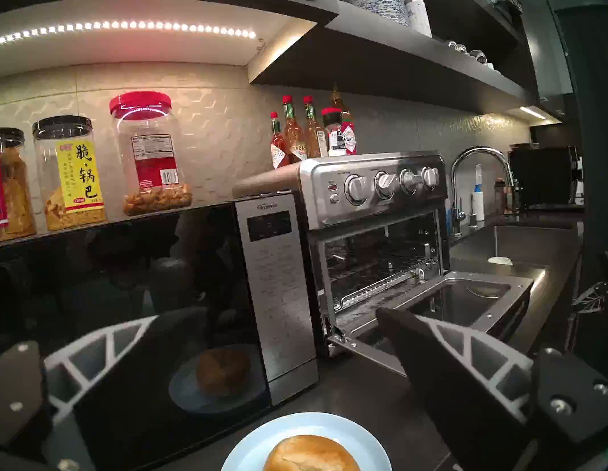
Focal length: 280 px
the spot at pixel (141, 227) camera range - 10.3 inches
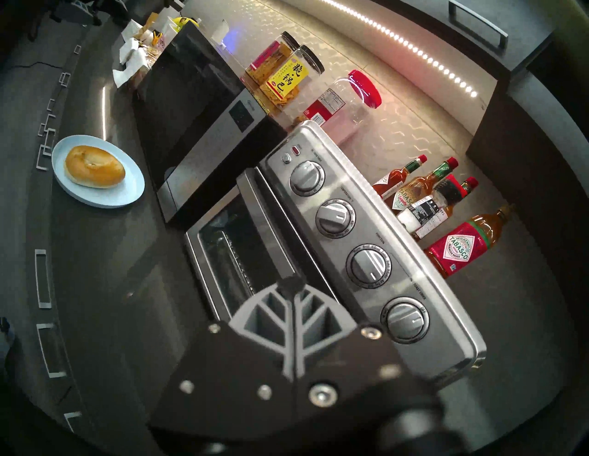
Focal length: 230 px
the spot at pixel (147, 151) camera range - 20.2 inches
